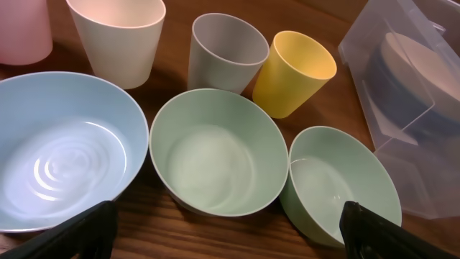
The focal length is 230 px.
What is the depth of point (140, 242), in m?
0.18
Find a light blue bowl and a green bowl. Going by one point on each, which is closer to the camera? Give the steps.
Light blue bowl: at (62, 147), depth ~ 19.3 cm
Green bowl: at (215, 150), depth ~ 23.8 cm
Compare the depths: 19.3 < 23.8
Answer: light blue bowl
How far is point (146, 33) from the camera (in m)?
0.20
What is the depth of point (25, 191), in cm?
16.9
